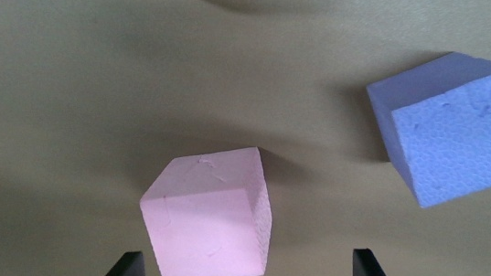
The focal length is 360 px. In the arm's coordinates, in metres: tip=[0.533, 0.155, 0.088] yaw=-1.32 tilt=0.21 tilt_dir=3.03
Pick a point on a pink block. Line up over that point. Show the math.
Pink block: pixel (207, 208)
Where the gripper would land: (258, 209)
Offset right in the image ≈ -0.028 m
Offset up in the image ≈ 0.004 m
Image right, in the arm's axes = (cos(yaw), sin(yaw)) = (cos(-1.32), sin(-1.32)) = (0.248, -0.969)
Image up, in the arm's axes = (-sin(yaw), cos(yaw)) = (0.969, 0.248)
Move = offset right × image right + offset up × image up = -0.028 × (0.248, -0.969) + 0.004 × (0.969, 0.248) = (-0.003, 0.028) m
Goal = tip + move = (0.533, 0.155) + (-0.003, 0.028) = (0.530, 0.183) m
Distance to move = √((-0.003)² + 0.028²) = 0.028 m
Lined up to begin with (within 0.02 m)? 0.028 ≥ 0.02, so no
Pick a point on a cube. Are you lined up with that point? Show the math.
Cube: pixel (452, 120)
Where the gripper would land: (258, 209)
Offset right in the image ≈ 0.097 m
Offset up in the image ≈ 0.056 m
Image right, in the arm's axes = (cos(yaw), sin(yaw)) = (cos(-1.32), sin(-1.32)) = (0.248, -0.969)
Image up, in the arm's axes = (-sin(yaw), cos(yaw)) = (0.969, 0.248)
Move = offset right × image right + offset up × image up = 0.097 × (0.248, -0.969) + 0.056 × (0.969, 0.248) = (0.078, -0.080) m
Goal = tip + move = (0.533, 0.155) + (0.078, -0.080) = (0.611, 0.075) m
Distance to move = √(0.078² + (-0.080)²) = 0.112 m
Lined up (within 0.02 m)? 0.112 ≥ 0.02, so no
